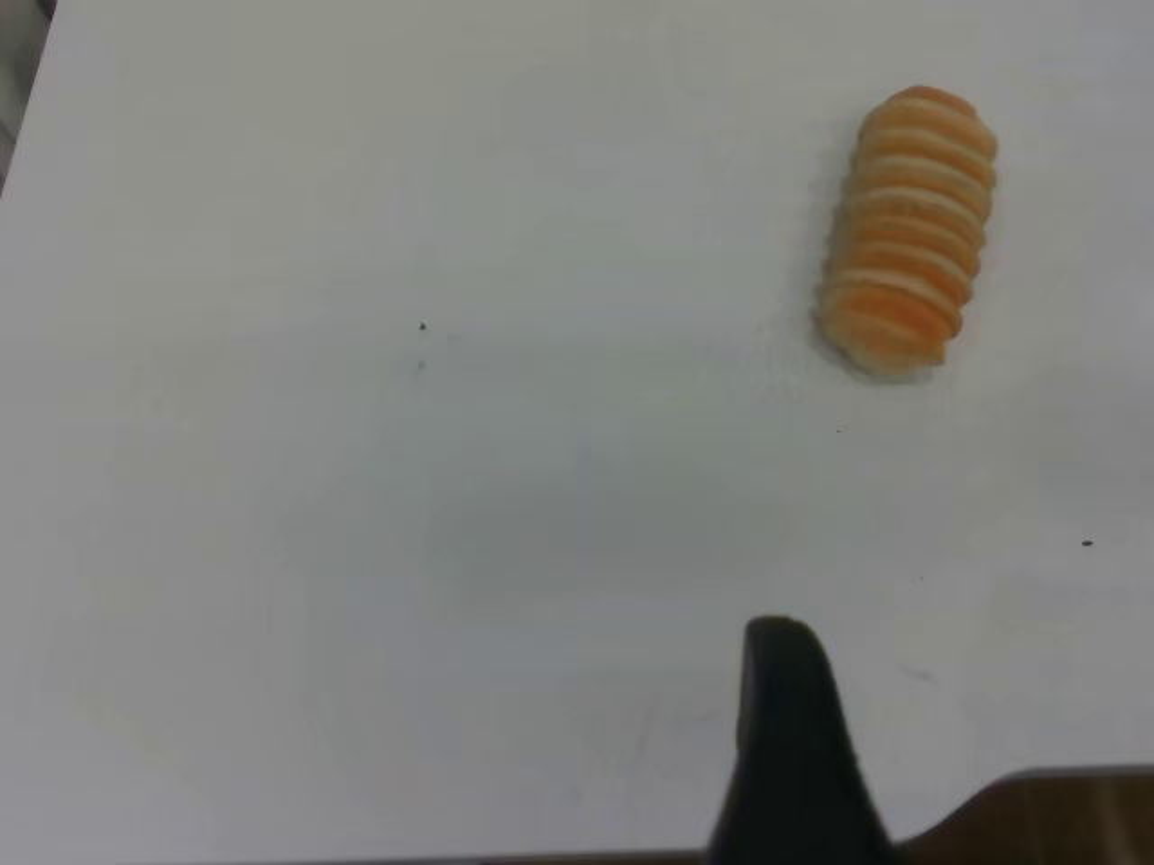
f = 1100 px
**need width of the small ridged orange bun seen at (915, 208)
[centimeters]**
6.0 cm wide.

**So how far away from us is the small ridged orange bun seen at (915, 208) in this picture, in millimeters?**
I'd say 472 mm.

